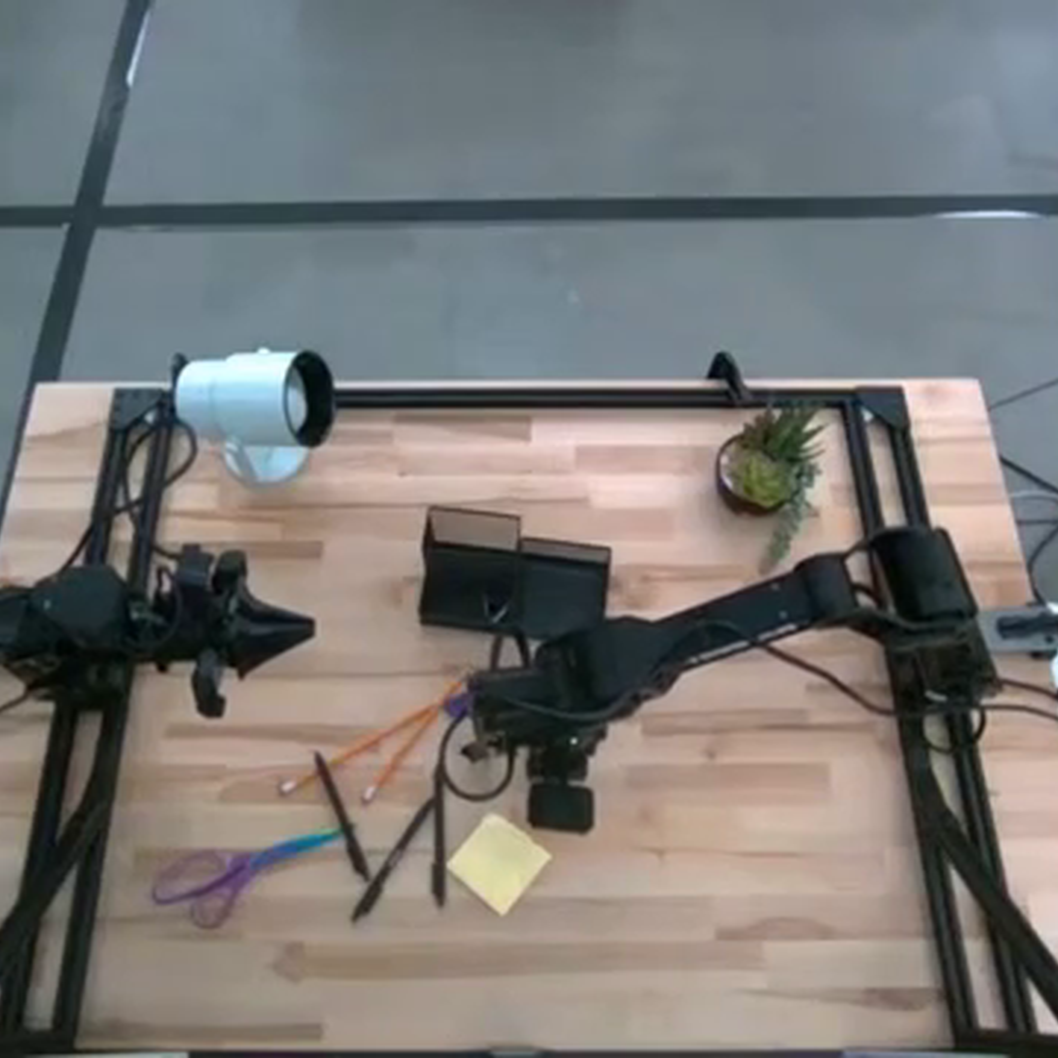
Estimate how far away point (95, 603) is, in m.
0.774
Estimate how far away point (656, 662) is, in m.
0.736
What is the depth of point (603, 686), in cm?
75.0
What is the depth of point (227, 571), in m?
0.909
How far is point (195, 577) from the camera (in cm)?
81.9
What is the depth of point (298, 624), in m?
0.889
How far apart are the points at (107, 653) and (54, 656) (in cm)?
4.5
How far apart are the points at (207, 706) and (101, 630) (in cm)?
10.9
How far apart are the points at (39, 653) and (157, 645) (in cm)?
9.7
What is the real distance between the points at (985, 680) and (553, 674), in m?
0.444
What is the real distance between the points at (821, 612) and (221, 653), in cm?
49.2
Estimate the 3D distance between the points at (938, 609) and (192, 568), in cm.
60.5
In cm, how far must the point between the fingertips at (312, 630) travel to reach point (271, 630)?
4.1
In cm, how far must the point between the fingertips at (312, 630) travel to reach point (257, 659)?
5.8
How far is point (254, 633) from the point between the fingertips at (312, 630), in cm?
5.8
